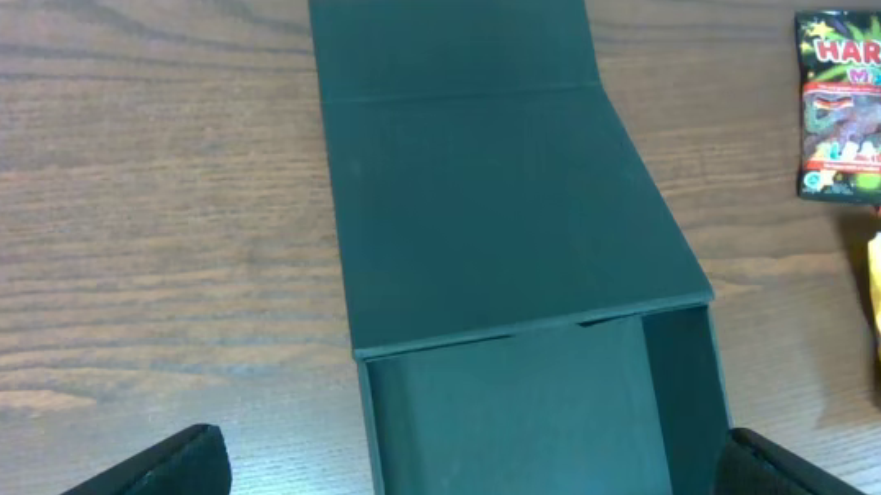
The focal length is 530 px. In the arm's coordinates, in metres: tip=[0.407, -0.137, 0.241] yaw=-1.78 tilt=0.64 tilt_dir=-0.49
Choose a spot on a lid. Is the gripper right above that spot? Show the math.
Lid: pixel (508, 231)
Going straight down, the gripper lands at: (382, 379)
Gap right in the picture ~ 0.064 m
Gap up in the picture ~ 0.085 m
Picture right, in the arm's axes = (cos(yaw), sin(yaw)) = (cos(-1.78), sin(-1.78)) = (-0.208, -0.978)
Picture up, in the arm's axes = (-sin(yaw), cos(yaw)) = (0.978, -0.208)
Move = gap right * picture right + gap up * picture up = 0.064 * (-0.208, -0.978) + 0.085 * (0.978, -0.208) = (0.070, -0.080) m
New position = tip + move = (0.407, -0.137) + (0.070, -0.080) = (0.477, -0.217) m
Distance to move = sqrt(0.070**2 + (-0.080)**2) = 0.106 m
Lined up (within 0.02 m)? 0.106 >= 0.02, so no
